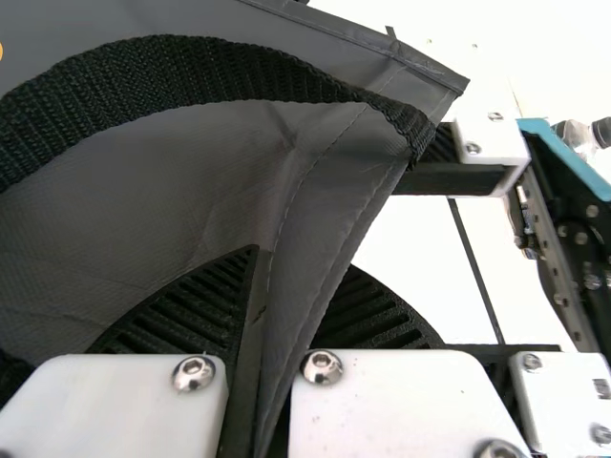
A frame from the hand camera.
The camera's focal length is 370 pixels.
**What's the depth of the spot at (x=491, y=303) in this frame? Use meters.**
0.53 meters.

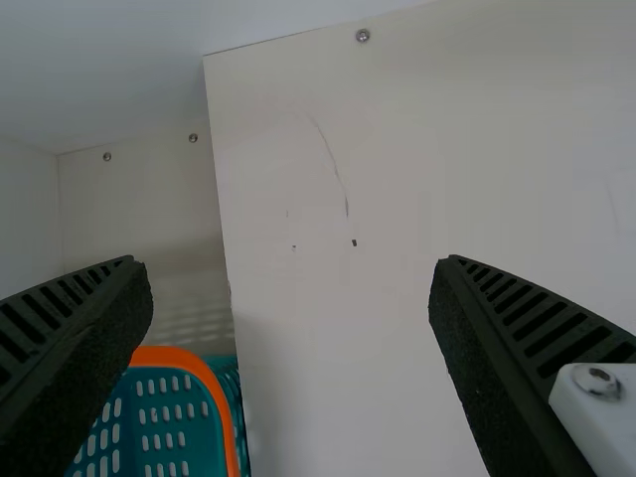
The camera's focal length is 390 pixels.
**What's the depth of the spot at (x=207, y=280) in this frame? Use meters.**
0.54 meters.

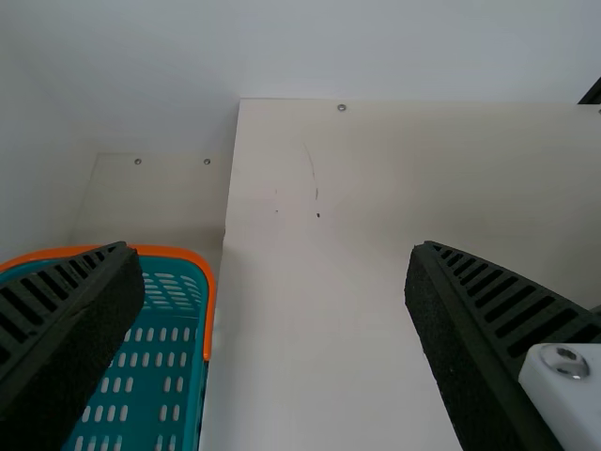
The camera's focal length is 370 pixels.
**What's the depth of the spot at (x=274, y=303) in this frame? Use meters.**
0.45 meters.

